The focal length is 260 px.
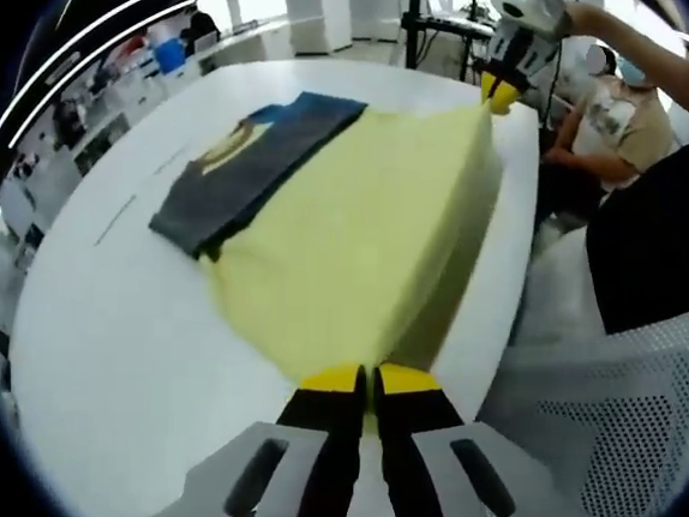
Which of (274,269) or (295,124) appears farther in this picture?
(295,124)

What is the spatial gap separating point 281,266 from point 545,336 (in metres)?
0.24

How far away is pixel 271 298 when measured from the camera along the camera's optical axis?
0.20 m

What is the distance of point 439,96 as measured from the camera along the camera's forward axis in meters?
0.39

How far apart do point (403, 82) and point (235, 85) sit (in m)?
0.47

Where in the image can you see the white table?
(105, 335)

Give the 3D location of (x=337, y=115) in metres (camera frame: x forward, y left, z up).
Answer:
(0.343, 0.014, 0.216)

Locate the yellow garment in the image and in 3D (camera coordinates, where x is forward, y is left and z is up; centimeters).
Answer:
(357,227), at (21.0, -1.0, 2.6)

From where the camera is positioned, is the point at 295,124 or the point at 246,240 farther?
the point at 295,124

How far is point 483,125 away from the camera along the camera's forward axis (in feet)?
0.74

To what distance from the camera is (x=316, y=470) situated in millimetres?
45

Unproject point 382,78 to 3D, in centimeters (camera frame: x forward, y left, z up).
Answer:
(45.1, -7.3, 39.2)

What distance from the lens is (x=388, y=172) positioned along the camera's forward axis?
0.808ft

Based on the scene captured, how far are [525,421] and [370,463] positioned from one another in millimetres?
117

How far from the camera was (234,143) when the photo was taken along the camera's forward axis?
1.145 feet

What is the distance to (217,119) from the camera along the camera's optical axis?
430 millimetres

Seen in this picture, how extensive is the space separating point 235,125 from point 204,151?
0.08m

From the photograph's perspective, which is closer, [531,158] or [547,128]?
[531,158]

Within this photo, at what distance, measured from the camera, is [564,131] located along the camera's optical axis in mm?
625
